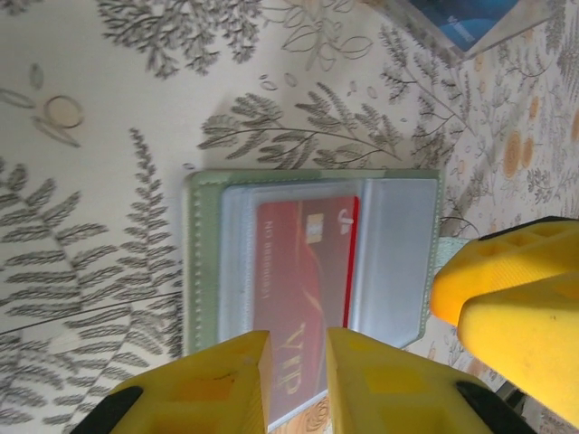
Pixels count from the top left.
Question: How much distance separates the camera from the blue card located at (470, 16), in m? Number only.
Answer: 0.164

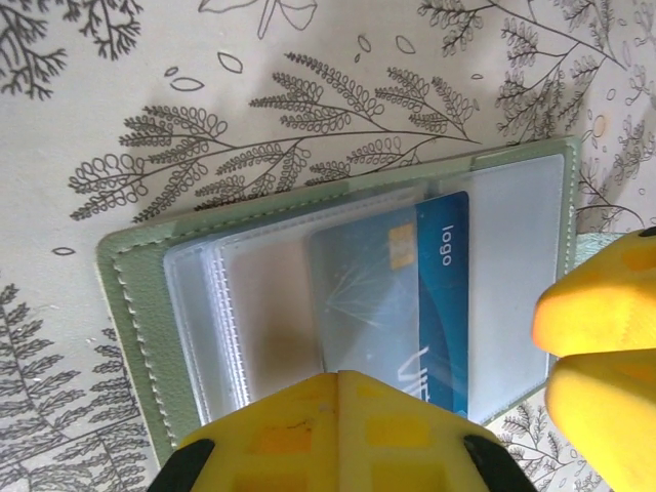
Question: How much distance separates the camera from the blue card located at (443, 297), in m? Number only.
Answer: 0.125

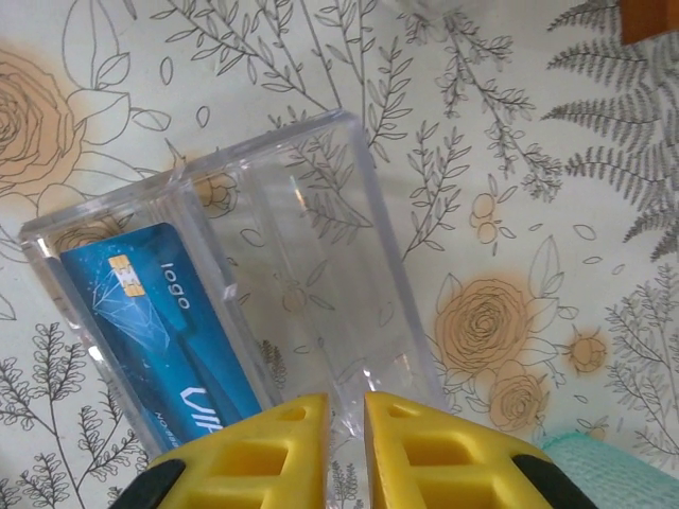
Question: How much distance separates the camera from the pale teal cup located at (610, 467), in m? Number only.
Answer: 0.157

